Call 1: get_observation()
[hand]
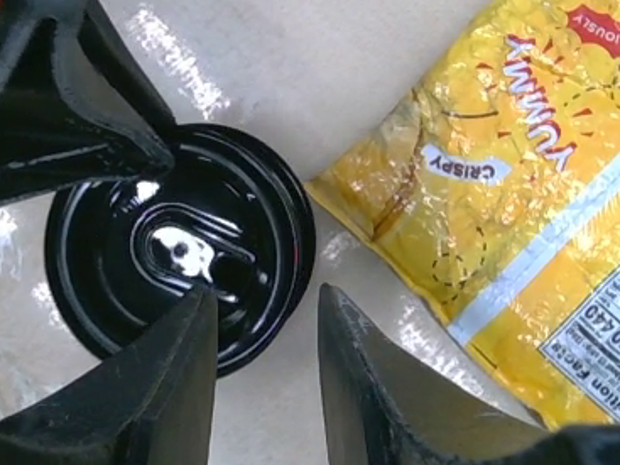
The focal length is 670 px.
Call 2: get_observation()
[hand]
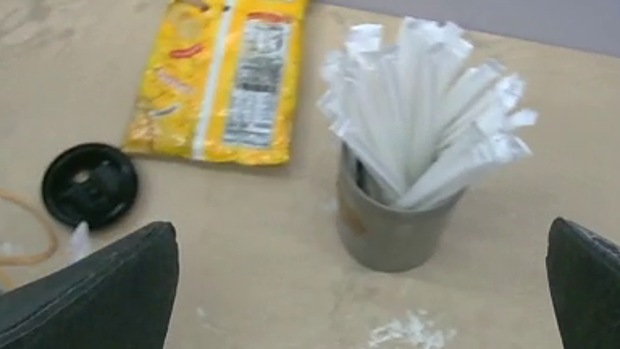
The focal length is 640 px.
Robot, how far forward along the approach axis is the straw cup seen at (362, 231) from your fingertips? Approx. 222 millimetres.
